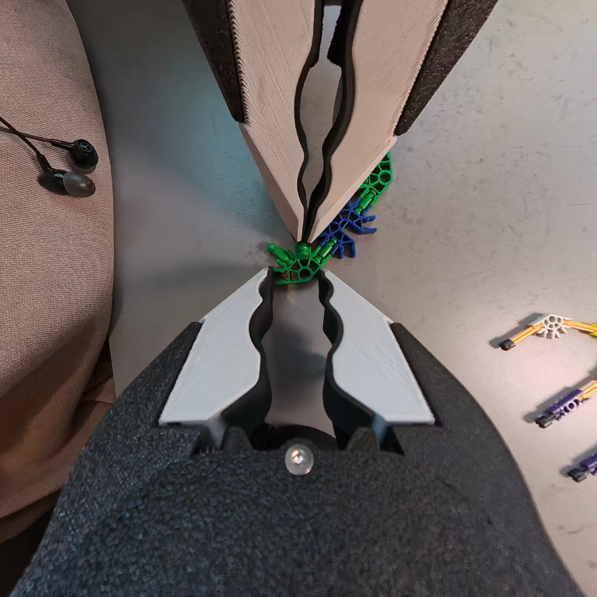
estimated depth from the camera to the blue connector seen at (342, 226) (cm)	15
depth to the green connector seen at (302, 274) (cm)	15
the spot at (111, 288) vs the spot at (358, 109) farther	spot at (111, 288)
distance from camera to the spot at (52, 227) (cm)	12
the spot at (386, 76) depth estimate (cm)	8
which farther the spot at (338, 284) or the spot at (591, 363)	spot at (591, 363)
